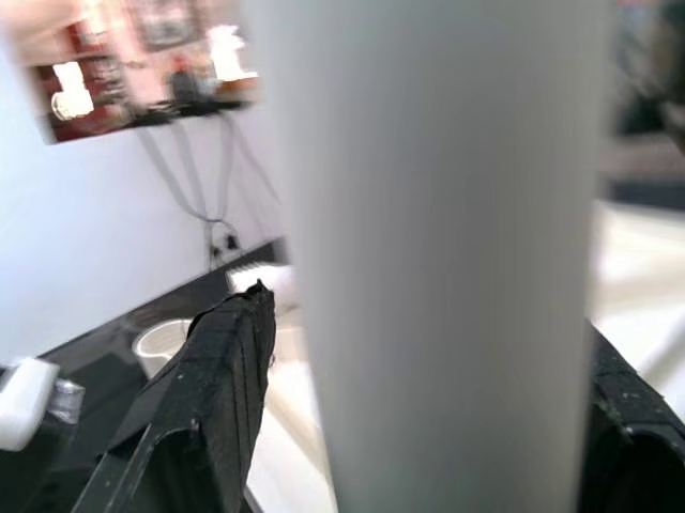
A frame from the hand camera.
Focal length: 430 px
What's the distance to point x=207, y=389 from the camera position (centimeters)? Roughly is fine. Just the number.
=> 6
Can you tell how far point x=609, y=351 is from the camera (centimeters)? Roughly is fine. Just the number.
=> 7
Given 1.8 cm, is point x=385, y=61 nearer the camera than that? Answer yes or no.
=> no
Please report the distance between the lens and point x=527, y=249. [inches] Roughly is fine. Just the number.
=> 2
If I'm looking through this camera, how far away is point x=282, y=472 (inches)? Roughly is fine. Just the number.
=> 11
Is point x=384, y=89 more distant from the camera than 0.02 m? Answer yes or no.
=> yes
